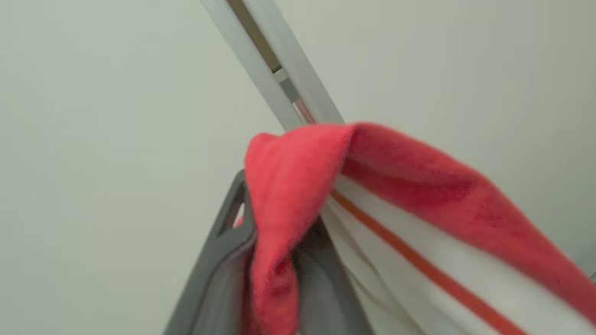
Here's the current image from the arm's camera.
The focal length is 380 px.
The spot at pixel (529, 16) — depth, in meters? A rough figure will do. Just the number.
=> 0.63
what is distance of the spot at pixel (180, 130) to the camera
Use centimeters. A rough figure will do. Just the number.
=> 51
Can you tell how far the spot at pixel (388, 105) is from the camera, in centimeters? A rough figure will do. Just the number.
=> 58
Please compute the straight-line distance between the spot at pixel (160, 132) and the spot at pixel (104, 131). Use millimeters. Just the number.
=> 74
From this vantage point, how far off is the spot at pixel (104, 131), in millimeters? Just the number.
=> 476
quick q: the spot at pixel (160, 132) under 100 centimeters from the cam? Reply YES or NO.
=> YES
